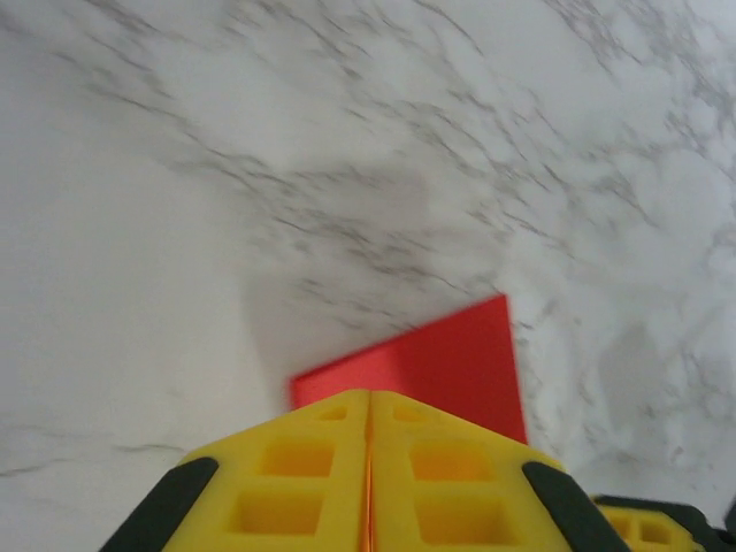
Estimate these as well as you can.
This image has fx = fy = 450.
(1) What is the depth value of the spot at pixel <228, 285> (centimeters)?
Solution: 12.6
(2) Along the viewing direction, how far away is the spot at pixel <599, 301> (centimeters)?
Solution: 21.9
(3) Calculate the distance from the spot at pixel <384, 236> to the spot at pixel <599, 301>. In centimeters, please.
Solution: 12.9
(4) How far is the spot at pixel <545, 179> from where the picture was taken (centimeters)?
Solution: 19.8
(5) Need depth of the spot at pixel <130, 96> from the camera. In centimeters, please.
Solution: 11.3
